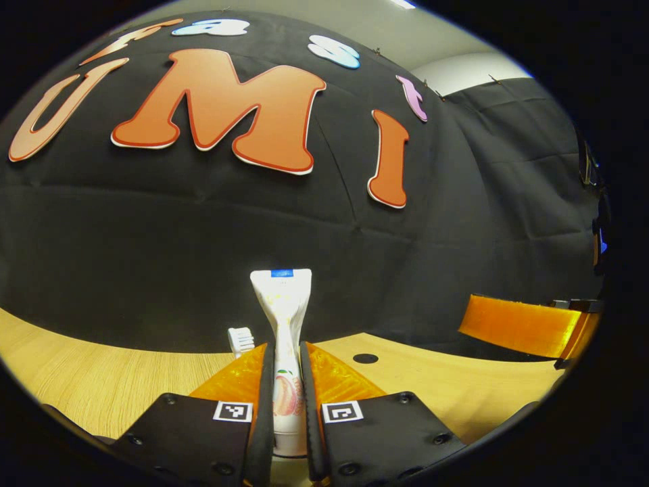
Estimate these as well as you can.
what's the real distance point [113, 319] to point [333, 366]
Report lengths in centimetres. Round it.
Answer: 37 cm or so.
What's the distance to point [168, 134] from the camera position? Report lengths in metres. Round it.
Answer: The depth is 0.23 m.
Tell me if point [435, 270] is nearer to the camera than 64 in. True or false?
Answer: true
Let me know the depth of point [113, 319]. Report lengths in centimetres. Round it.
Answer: 20 cm or so.
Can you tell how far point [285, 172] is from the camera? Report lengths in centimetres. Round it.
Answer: It's about 37 cm away.
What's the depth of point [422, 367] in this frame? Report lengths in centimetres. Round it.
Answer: 40 cm, roughly.
